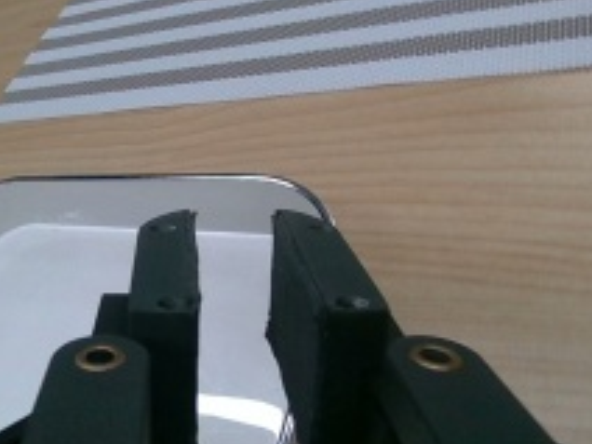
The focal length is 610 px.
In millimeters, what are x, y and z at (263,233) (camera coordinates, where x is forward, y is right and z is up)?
(190, -10, -3)

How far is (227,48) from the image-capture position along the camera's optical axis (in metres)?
0.27

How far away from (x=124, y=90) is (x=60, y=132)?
0.120 ft

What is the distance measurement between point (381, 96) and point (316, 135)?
2.6 centimetres

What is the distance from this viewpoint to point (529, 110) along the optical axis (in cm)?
19.9

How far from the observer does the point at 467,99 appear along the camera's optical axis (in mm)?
210

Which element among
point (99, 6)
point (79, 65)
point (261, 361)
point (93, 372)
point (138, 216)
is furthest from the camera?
point (99, 6)

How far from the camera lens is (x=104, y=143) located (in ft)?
0.85

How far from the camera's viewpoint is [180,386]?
77 mm

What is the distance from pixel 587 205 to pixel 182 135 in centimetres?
14.3

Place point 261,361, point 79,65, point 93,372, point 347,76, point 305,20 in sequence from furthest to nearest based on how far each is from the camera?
point 79,65
point 305,20
point 347,76
point 261,361
point 93,372

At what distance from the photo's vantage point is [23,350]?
18.7 centimetres

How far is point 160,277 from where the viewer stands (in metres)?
0.08

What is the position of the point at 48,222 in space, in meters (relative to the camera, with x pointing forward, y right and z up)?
(0.219, -0.094, 0.000)

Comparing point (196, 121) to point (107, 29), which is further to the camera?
point (107, 29)

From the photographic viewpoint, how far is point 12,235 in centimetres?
22.2

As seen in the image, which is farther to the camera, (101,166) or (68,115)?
(68,115)

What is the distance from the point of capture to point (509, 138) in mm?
195

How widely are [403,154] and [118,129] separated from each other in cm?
12.7

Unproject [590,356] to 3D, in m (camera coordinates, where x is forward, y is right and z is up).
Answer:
(0.149, 0.065, -0.030)

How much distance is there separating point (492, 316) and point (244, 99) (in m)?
0.13

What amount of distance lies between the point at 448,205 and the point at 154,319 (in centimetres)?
12.8

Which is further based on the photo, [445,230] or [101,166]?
[101,166]
